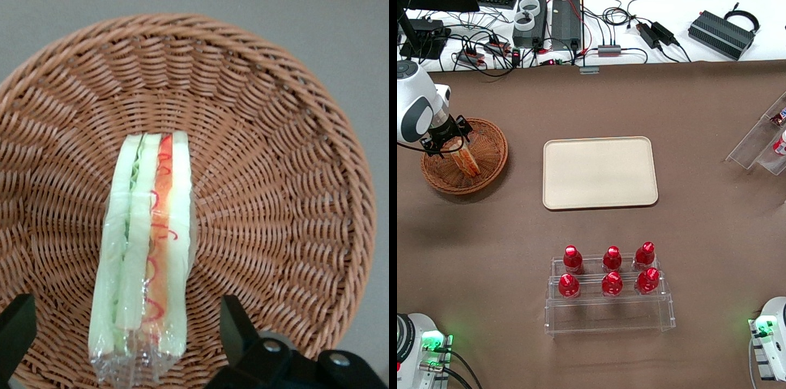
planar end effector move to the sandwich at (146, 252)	right by 0.8 centimeters, up by 2.4 centimeters
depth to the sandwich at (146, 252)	16.3 centimeters
